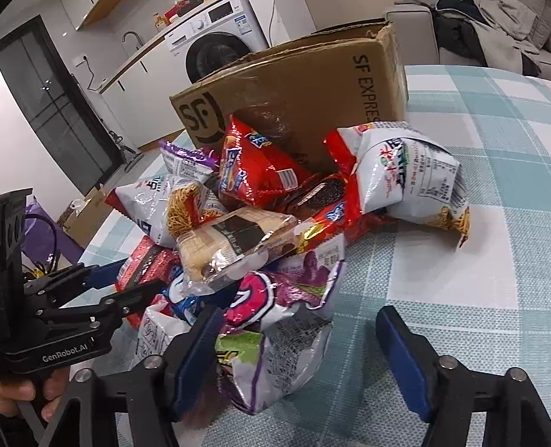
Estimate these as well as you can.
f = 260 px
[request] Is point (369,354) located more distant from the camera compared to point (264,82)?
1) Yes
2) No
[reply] 2)
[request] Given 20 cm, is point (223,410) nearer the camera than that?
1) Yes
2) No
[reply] 1)
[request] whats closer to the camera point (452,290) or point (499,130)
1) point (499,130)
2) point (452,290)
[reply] 2)
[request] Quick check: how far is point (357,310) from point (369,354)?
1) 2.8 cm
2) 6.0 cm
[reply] 1)
